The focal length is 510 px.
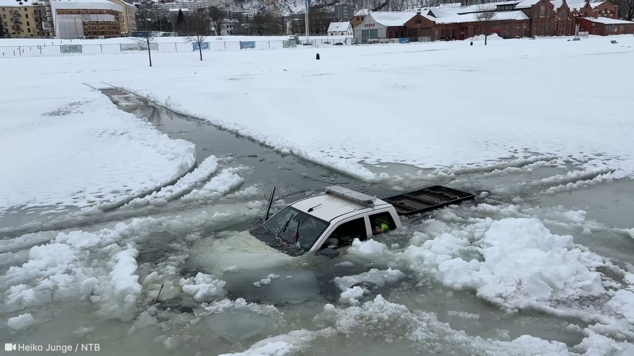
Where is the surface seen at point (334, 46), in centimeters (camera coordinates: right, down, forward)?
(264, -1986, 7762)

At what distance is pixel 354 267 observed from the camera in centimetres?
812

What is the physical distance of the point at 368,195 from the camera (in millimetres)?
9539

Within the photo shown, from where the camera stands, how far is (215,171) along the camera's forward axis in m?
13.9

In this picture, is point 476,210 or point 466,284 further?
point 476,210

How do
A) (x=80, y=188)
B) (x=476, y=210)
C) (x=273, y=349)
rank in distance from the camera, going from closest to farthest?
(x=273, y=349) → (x=476, y=210) → (x=80, y=188)

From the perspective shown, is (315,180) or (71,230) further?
(315,180)

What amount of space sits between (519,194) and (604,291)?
14.8ft

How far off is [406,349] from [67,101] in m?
27.1

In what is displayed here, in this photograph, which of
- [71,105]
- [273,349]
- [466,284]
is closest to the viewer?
[273,349]

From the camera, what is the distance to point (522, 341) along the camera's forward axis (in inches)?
243

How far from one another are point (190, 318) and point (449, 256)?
13.4ft

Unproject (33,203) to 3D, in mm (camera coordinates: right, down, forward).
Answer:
(-6458, 583, 11719)

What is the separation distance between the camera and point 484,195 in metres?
11.5

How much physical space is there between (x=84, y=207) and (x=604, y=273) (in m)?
10.2

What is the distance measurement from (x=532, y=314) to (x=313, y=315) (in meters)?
2.91

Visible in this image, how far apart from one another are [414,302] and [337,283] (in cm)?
118

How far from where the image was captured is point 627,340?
243 inches

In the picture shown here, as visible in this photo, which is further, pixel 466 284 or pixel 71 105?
pixel 71 105

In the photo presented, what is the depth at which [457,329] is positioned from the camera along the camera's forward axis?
6.50 metres

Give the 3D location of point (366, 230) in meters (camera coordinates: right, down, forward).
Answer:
(0.85, 0.90, 8.83)

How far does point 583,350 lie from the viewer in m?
6.02

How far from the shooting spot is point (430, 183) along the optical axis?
493 inches
